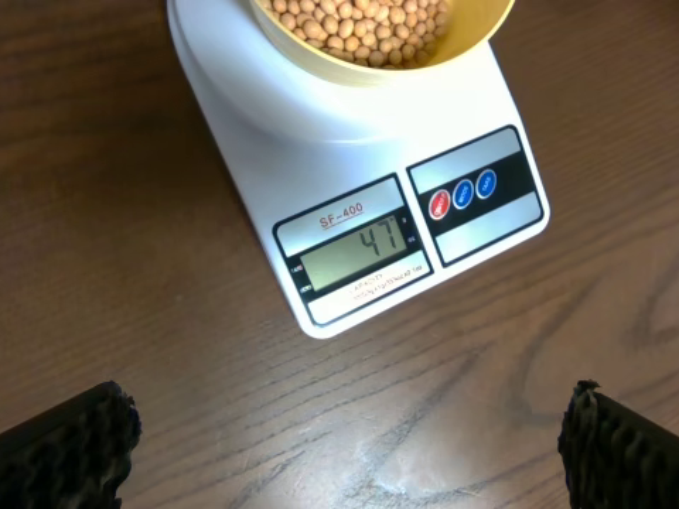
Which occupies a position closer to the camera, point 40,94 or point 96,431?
point 96,431

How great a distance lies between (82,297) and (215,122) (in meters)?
0.10

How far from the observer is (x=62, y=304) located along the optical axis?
0.22 meters

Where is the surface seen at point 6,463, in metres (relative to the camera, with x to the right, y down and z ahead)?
(-0.047, 0.029, 0.065)

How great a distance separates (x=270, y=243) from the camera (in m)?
0.22

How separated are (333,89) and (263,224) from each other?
0.07 m

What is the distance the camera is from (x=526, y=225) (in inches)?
9.85

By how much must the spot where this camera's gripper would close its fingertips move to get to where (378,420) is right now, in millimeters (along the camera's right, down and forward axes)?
(18, 54, 148)

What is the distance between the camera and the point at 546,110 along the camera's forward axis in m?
0.27

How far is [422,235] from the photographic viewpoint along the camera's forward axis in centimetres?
23.4

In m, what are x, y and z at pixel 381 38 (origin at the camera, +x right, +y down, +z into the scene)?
(0.018, -0.093, 0.196)

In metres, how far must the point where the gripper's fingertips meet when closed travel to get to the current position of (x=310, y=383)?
0.15

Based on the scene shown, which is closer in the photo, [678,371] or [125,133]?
[125,133]

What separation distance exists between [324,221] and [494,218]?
0.306ft

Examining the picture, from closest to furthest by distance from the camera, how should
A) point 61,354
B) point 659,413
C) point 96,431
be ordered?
1. point 96,431
2. point 61,354
3. point 659,413

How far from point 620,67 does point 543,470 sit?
25.2 cm

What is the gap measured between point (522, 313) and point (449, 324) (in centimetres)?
4.6

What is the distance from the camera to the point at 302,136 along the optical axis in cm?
21.4

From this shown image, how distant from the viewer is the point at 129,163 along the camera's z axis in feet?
0.74

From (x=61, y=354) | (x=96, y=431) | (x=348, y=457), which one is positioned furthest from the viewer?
(x=348, y=457)

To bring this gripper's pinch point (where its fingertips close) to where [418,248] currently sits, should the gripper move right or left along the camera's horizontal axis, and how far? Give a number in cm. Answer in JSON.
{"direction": "right", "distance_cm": 3.8}

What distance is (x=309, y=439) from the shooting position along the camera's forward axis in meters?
0.24

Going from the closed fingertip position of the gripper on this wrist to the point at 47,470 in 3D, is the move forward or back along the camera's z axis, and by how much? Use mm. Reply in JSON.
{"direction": "back", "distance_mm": 21}

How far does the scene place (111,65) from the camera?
22.7 centimetres

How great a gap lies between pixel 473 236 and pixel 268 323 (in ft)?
0.38

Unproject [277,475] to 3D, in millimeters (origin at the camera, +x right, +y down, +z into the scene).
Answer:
(-31, 112, 232)

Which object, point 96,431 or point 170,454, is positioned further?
point 170,454
